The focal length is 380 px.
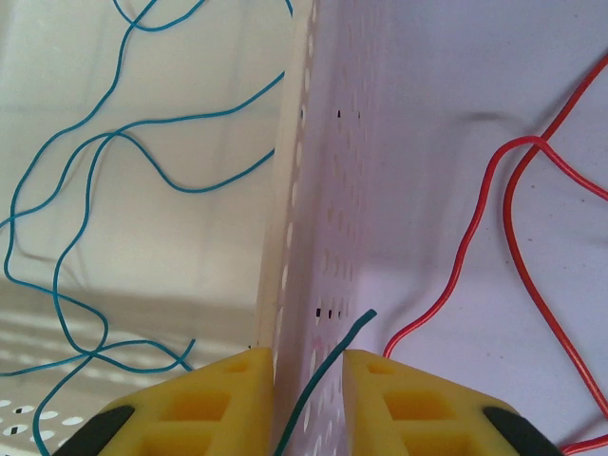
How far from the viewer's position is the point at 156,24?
0.227 meters

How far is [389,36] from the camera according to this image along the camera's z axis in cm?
18.5

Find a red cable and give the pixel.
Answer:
(509, 219)

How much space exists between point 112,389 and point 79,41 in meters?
0.217

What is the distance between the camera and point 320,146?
0.107 metres

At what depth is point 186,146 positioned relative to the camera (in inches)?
8.14

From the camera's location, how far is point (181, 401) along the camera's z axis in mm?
70

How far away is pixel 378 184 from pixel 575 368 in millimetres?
107

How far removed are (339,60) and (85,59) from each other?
0.201 metres

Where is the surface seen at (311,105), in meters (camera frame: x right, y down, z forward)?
(0.003, -0.035, 0.106)

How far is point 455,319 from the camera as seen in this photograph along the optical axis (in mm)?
157

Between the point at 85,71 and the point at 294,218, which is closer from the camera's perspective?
the point at 294,218

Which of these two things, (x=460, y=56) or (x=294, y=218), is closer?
(x=294, y=218)

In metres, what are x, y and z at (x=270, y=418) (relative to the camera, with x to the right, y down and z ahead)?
(-0.007, 0.043, 0.085)

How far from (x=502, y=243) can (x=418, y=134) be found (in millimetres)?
61

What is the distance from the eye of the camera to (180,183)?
204 millimetres

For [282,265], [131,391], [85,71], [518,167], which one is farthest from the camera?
[85,71]

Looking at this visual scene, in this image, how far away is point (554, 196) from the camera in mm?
155
